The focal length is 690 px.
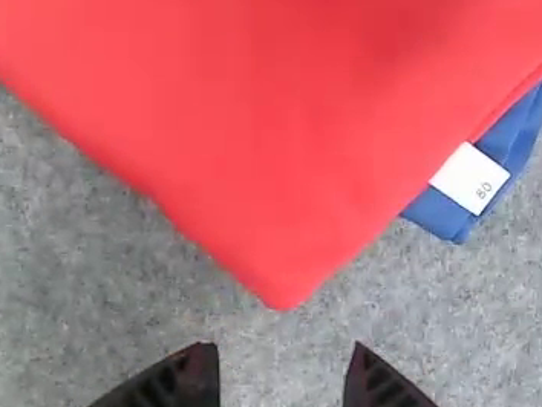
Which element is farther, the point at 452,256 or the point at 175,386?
the point at 452,256

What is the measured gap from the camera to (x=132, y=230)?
9.14 inches

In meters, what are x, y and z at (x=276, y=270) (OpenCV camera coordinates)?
(0.002, 0.020, 0.203)

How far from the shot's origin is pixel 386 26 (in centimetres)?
18.0

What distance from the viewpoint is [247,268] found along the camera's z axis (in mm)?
206

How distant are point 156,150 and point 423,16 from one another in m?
0.079

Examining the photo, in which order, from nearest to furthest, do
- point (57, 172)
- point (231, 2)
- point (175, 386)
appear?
point (175, 386) < point (231, 2) < point (57, 172)

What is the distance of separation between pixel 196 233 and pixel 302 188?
0.117ft

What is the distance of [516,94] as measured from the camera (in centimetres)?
18.7

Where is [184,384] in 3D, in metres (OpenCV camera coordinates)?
(-0.015, 0.031, 0.114)

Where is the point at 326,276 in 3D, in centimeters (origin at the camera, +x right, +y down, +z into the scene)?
(1.7, 2.2, 20.3)

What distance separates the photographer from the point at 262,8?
0.595 feet

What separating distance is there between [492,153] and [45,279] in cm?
15.1

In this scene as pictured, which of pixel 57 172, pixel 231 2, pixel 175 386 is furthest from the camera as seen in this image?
pixel 57 172

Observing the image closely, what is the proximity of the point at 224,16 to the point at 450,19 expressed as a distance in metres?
0.058

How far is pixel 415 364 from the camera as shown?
249 mm

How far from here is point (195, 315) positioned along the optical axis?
24.0 cm

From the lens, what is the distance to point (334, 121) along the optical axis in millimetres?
189

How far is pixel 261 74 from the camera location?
0.612ft

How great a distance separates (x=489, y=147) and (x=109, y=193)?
120 mm

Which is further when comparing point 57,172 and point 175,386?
point 57,172

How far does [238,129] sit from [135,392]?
0.097 metres

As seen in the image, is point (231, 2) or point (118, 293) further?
point (118, 293)
